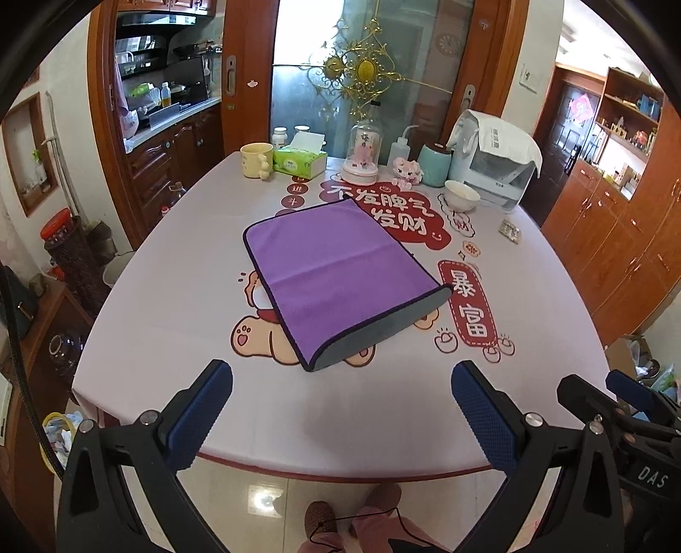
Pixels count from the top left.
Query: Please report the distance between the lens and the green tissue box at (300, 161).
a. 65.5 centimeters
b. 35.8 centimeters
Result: a. 65.5 centimeters
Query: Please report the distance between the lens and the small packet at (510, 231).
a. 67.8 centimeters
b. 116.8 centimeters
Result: a. 67.8 centimeters
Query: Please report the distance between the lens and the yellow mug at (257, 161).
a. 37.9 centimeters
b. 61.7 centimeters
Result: b. 61.7 centimeters
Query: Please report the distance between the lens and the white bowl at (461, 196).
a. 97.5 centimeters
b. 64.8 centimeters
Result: b. 64.8 centimeters
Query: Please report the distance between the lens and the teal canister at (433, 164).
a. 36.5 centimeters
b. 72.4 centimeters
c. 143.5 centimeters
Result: b. 72.4 centimeters
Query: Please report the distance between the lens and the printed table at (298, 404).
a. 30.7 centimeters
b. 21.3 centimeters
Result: a. 30.7 centimeters
